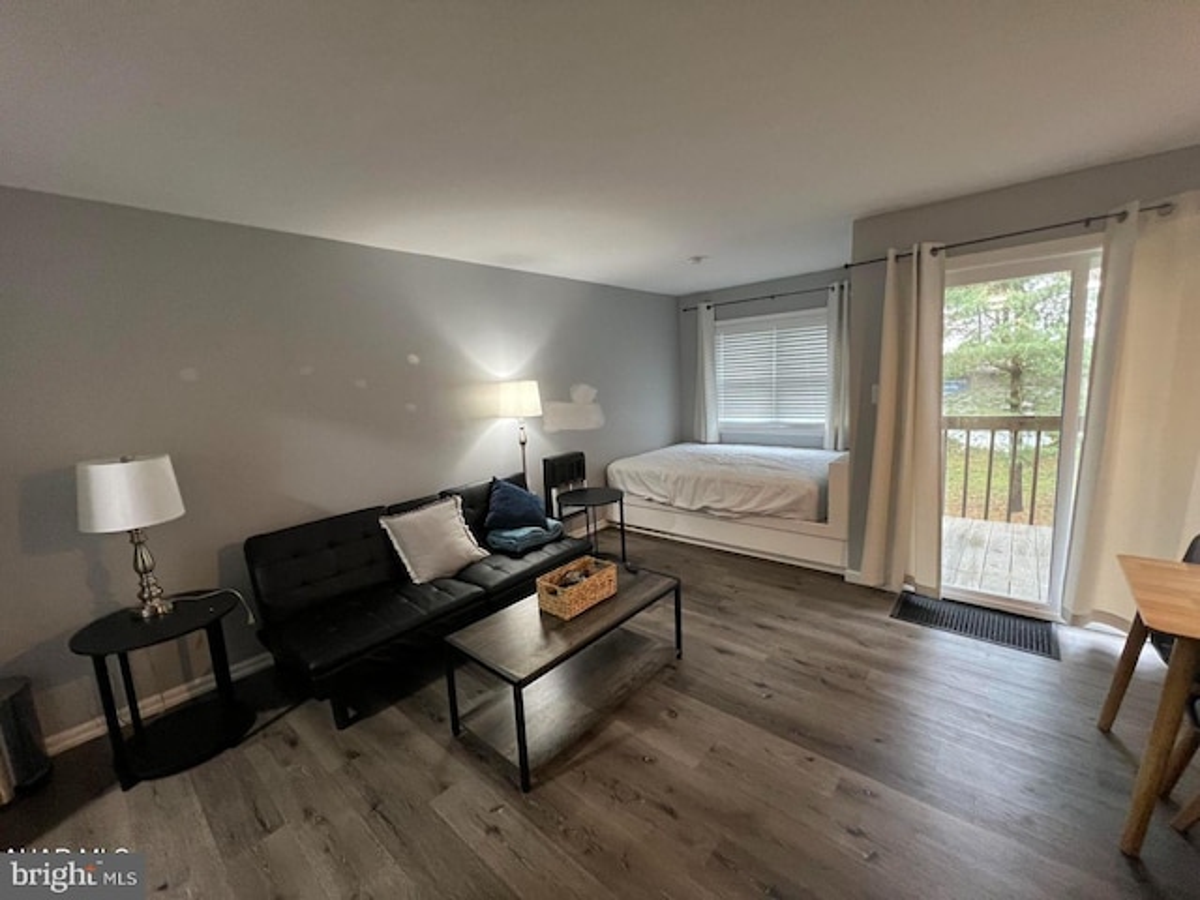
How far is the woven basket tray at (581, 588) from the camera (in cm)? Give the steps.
Edge pixels: (538, 607), (617, 567)
Actual size ≈ 41.6 cm
Apparent size = sqrt((617 - 538)^2 + (607 - 567)^2) = 89 px
Focal length ≈ 470 px
Distance = focal length * actual size / apparent size = 470 * 41.6 / 89 = 219.7 cm
